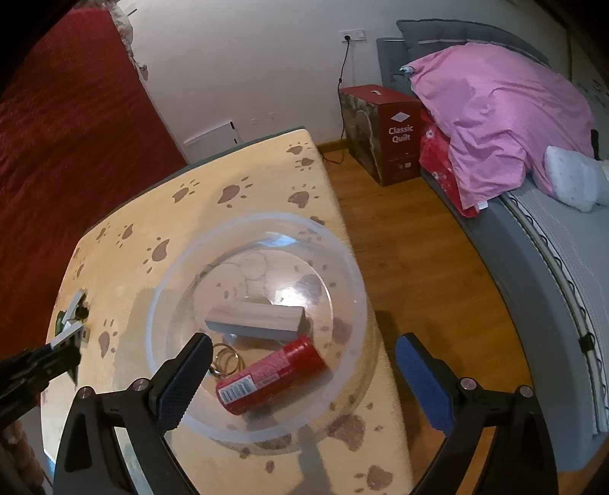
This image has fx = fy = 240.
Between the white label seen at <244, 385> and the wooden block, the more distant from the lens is the wooden block.
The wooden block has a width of 3.0 cm.
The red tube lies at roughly 16.0 cm from the camera.
